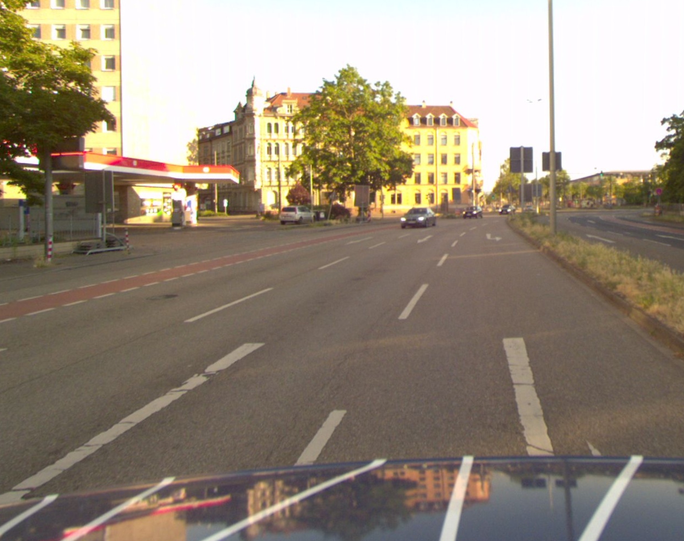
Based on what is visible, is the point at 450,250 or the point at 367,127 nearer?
the point at 450,250

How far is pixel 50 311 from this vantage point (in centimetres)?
1061

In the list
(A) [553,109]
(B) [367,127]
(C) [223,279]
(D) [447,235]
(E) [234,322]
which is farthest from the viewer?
(B) [367,127]

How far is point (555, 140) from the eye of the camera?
16.6 meters

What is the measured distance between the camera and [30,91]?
16543 mm

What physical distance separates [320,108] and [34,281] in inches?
1790

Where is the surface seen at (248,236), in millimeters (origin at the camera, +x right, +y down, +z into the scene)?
(-4815, -2052, 30856)

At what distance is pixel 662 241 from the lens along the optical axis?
17316 mm

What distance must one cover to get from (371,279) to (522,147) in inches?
1631

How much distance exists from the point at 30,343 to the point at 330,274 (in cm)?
621

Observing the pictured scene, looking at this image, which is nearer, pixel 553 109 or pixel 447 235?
pixel 553 109

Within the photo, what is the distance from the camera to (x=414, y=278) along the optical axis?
11.4 m

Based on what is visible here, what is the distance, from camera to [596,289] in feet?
25.9

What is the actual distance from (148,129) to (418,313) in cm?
5065

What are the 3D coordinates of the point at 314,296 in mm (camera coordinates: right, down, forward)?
(-379, 475, 10103)

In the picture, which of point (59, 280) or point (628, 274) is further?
point (59, 280)

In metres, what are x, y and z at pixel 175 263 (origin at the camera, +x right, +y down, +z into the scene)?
(-5.03, -0.32, 18.26)

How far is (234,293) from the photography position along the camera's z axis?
1123cm

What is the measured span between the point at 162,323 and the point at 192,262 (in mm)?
10017

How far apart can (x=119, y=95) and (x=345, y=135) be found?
2281 centimetres

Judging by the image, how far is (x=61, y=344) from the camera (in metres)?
7.82

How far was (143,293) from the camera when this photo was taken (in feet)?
39.3

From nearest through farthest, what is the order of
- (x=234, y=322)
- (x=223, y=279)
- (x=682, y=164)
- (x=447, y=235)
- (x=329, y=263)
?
(x=234, y=322), (x=223, y=279), (x=329, y=263), (x=447, y=235), (x=682, y=164)
